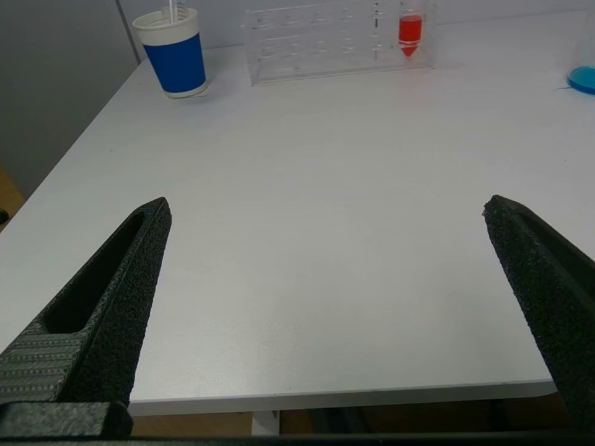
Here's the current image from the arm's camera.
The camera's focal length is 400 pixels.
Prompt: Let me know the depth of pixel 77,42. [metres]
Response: 0.730 m

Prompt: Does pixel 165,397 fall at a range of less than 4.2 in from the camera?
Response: no

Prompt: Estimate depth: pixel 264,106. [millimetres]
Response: 475 mm

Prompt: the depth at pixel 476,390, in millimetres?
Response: 209 mm

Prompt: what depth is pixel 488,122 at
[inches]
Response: 15.5 in

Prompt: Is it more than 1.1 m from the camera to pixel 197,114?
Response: no

